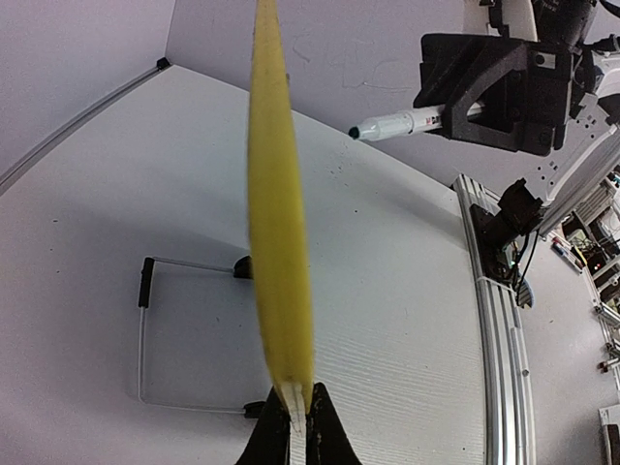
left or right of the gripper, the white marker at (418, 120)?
Right

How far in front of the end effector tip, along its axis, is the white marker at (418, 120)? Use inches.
Roughly 2.4 in

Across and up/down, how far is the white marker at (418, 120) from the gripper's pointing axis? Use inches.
Right: 1.7 in, then up: 2.9 in

